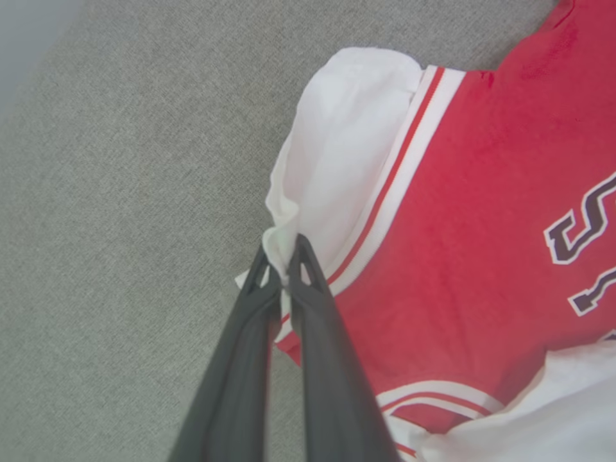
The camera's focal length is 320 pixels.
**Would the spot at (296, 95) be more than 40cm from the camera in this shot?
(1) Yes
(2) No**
2

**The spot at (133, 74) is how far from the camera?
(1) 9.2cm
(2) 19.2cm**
2

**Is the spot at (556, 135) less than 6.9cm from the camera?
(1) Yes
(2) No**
2

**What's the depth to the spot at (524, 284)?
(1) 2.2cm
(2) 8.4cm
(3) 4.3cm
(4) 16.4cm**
4

